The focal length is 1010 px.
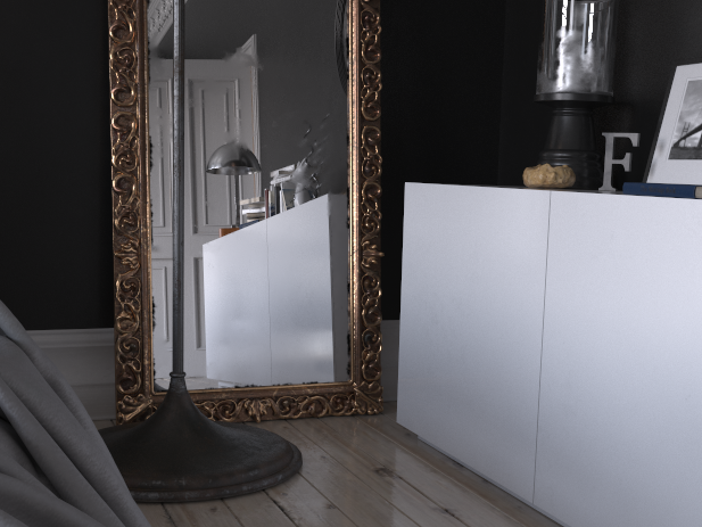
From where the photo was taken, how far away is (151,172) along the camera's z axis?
3.54m

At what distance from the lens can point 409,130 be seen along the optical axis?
4.01 meters

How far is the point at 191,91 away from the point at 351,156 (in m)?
0.62

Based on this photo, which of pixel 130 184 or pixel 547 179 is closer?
pixel 547 179

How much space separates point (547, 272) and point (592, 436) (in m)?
0.45

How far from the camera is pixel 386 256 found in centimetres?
403

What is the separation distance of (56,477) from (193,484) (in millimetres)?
1606

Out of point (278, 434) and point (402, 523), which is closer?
point (402, 523)

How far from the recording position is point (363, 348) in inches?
150

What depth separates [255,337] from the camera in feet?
12.0

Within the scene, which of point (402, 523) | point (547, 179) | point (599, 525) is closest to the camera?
point (599, 525)

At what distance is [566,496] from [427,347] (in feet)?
2.91

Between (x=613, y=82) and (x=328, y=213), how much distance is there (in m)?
1.12

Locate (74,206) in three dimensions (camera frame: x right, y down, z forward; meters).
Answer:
(-0.96, -0.20, 3.59)

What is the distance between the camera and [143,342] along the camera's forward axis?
138 inches

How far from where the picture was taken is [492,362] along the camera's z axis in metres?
2.88

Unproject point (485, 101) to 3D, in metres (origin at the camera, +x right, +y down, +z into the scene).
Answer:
(0.55, -0.66, 4.12)

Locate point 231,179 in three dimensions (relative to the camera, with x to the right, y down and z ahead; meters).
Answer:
(-0.42, -0.30, 3.64)

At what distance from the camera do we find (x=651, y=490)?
219cm

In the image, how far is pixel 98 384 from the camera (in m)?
3.64

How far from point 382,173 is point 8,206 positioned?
1.38 metres

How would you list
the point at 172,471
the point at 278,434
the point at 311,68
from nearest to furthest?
the point at 172,471 < the point at 278,434 < the point at 311,68

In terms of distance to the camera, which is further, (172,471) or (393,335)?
(393,335)
